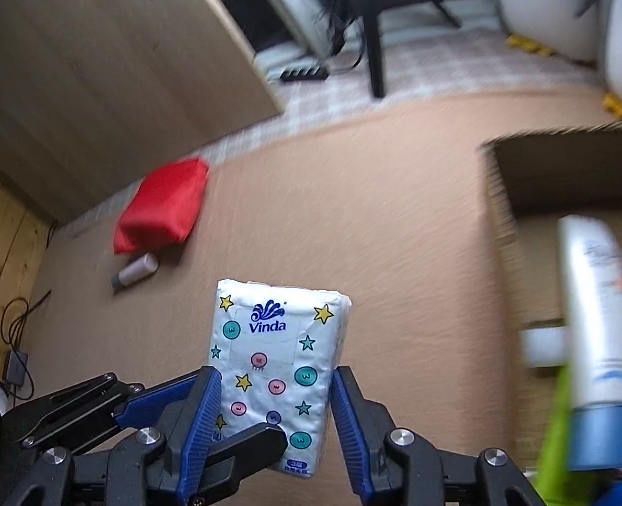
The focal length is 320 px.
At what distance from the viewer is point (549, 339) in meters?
0.138

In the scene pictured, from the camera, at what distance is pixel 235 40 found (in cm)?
28.1

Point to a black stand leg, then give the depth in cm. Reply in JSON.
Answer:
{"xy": [370, 43], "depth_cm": 26.8}

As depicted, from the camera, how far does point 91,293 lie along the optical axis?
371 millimetres

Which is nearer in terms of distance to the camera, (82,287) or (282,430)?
(282,430)

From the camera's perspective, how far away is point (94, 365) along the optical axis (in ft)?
0.994

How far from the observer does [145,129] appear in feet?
1.229

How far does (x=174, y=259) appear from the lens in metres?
0.314

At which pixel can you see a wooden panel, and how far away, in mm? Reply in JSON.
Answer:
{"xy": [103, 64], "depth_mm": 290}

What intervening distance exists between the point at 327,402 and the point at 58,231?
73.2cm

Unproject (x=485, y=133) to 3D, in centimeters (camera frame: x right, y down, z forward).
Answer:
(14.7, -10.2, 22.9)

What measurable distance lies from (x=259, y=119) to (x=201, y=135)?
0.270 feet

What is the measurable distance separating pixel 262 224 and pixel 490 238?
0.186m

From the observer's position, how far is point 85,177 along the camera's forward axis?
44.6 centimetres

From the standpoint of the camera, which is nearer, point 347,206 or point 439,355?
point 439,355

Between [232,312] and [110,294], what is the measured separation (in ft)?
1.034

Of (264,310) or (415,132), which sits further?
(415,132)

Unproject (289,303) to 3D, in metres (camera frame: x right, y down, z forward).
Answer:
(-0.008, 0.018, 0.114)

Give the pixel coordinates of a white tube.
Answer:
(597, 306)

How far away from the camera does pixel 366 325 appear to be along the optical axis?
0.663 feet
